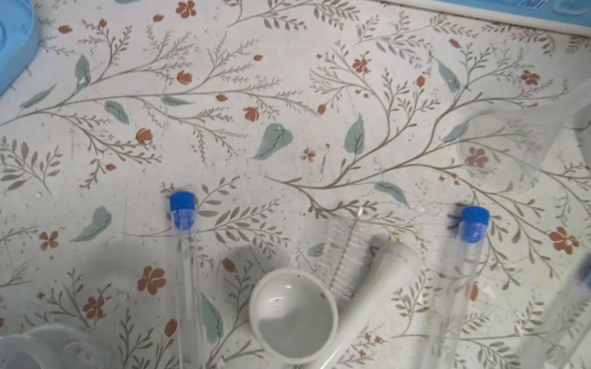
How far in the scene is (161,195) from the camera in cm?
21.1

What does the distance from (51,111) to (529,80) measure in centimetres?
36.5

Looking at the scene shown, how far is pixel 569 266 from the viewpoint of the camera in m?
0.26

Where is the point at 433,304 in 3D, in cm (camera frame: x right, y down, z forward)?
(8.5, 7.2, 22.9)

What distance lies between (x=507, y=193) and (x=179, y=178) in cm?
23.1

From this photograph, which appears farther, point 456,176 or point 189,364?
point 456,176

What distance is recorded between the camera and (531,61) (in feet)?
1.09

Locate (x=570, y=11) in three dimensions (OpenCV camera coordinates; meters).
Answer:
(0.202, -0.119, 0.321)

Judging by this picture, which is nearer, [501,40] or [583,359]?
[583,359]

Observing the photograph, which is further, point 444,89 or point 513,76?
point 513,76

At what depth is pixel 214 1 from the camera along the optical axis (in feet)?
0.93

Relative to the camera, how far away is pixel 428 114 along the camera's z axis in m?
0.29

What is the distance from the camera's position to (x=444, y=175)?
0.27m

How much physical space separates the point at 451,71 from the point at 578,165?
0.11 meters

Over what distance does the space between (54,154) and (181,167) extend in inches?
3.34

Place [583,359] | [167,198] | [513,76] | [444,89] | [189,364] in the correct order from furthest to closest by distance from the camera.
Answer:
[513,76] > [444,89] > [583,359] > [167,198] > [189,364]

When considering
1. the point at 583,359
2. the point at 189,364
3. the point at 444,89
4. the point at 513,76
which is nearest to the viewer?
the point at 189,364

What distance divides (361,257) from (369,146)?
7.8cm

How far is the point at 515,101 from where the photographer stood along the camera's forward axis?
1.018ft

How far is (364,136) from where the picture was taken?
10.45 inches

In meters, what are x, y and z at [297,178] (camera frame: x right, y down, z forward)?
(-0.001, -0.003, 0.239)

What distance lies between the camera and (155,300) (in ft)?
0.61

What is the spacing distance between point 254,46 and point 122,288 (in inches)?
7.62
